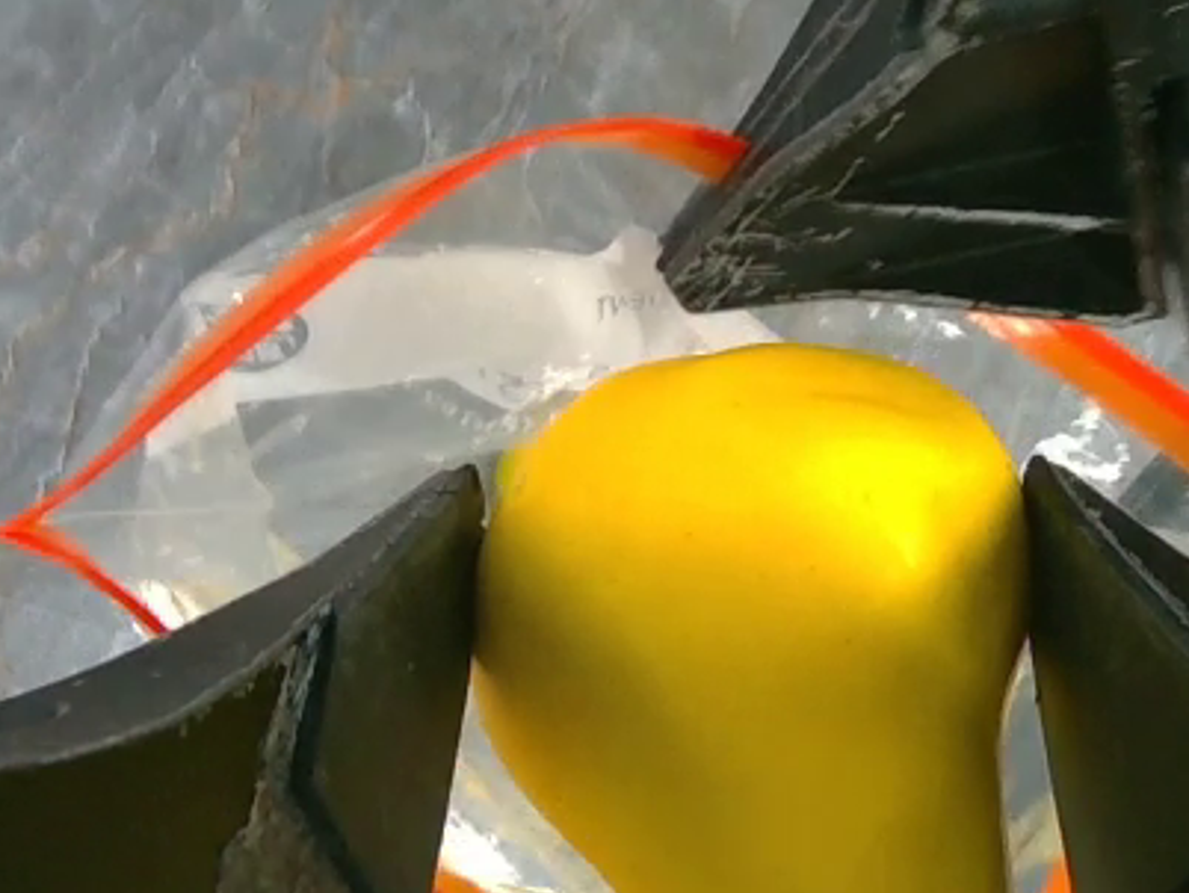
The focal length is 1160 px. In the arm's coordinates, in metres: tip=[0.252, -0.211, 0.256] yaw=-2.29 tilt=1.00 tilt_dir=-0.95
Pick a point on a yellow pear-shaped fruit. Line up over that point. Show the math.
Yellow pear-shaped fruit: pixel (755, 563)
Going straight down, the gripper lands at: (755, 492)
Gap right in the image ≈ -0.010 m
Gap up in the image ≈ -0.006 m
Image right, in the arm's axes = (cos(yaw), sin(yaw)) = (cos(-2.29), sin(-2.29)) = (-0.659, -0.752)
Image up, in the arm's axes = (-sin(yaw), cos(yaw)) = (0.752, -0.659)
Move = gap right * image right + gap up * image up = -0.010 * (-0.659, -0.752) + (-0.006) * (0.752, -0.659) = (0.002, 0.011) m
Target = tip + move = (0.252, -0.211) + (0.002, 0.011) = (0.254, -0.200) m
Length of the move = sqrt(0.002^2 + 0.011^2) = 0.011 m
Lined up before moving (within 0.02 m)? 0.011 < 0.02, so yes
